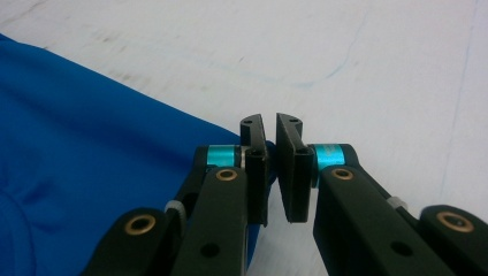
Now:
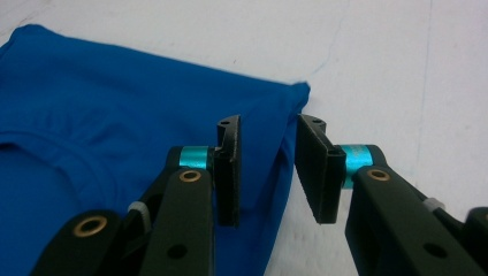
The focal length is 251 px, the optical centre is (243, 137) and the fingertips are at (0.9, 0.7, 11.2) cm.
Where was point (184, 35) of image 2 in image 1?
[191, 27]
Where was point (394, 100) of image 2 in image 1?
[420, 113]
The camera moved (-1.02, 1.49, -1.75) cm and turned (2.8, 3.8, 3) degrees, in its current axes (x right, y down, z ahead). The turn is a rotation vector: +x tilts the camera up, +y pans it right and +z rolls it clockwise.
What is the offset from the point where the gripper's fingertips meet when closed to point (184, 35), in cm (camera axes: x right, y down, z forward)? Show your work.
Same point in image 1: (191, 27)
Lens distortion: small
With the camera's turn undone = (191, 27) rotated by (-2.8, -3.8, -3) degrees = (169, 43)
Shift in x = 169 - 184 = -15 px
Pixels from centre = 169 - 243 = -74 px
Depth = (focal length * move right - pixels from centre * move ahead) / shift = (251 * (-1.02) - (-74) * (-1.75)) / (-15) = (-256.02 - 129.5) / (-15) = -385.52 / (-15) = 25.7 cm
Right of the camera: about -6.1 cm
Down from the camera: about -10.6 cm
From the fingertips = (right, down, depth) - fingertips = (-6.1, -10.6, 25.7) - (0.9, 0.7, 11.2) = (-7.0, -11.3, 14.5) cm
Between the fingers? no
